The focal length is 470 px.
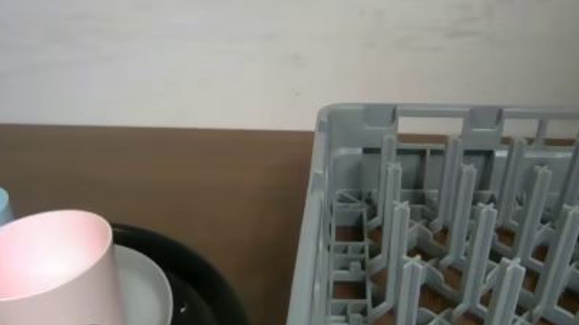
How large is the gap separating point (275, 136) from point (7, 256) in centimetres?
37.9

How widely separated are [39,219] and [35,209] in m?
0.217

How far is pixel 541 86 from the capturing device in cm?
56.8

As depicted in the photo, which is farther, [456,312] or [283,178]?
[283,178]

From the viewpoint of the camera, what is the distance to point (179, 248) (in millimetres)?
375

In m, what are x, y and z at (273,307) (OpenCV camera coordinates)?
(-0.011, 0.107, 0.342)

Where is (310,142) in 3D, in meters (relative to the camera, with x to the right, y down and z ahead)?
(0.028, -0.025, 0.599)

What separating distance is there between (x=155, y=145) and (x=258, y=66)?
166mm

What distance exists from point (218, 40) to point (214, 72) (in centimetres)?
4.1

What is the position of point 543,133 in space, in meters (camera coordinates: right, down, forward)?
(0.233, -0.026, 0.406)

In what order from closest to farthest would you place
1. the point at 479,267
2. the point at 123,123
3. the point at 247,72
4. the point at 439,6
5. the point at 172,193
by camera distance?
1. the point at 479,267
2. the point at 172,193
3. the point at 439,6
4. the point at 247,72
5. the point at 123,123

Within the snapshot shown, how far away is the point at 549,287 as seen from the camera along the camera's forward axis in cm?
29.5

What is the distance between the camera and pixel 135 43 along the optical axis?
24.31 inches

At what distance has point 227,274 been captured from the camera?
0.379 m

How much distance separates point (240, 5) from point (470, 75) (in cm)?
29.9

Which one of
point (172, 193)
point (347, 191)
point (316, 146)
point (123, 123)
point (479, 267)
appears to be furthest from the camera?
point (123, 123)

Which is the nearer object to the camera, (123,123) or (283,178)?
(283,178)

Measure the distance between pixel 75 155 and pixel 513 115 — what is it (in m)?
0.501

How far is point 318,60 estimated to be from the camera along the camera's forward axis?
1.948ft

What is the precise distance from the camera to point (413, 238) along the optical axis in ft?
1.249

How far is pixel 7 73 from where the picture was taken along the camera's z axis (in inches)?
26.01

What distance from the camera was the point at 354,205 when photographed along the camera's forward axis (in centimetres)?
43.1
